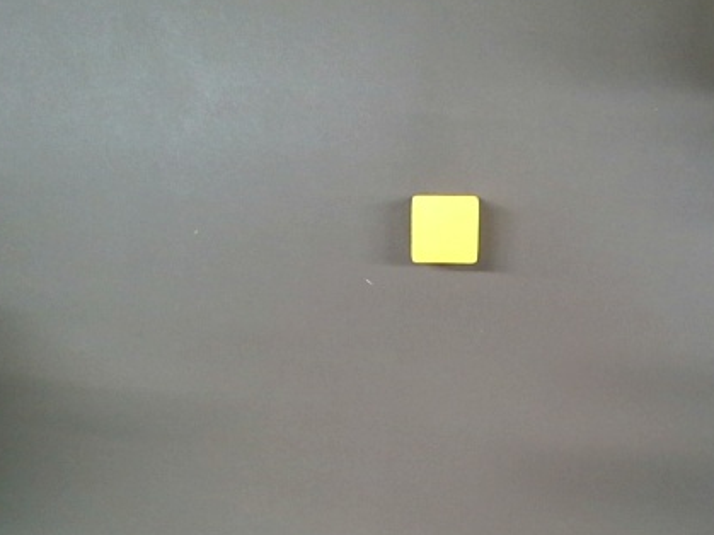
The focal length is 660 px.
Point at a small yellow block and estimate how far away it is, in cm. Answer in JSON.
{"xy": [445, 222], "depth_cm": 48.7}
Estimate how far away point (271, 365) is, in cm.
56.5
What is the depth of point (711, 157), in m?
0.512
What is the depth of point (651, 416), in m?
0.562
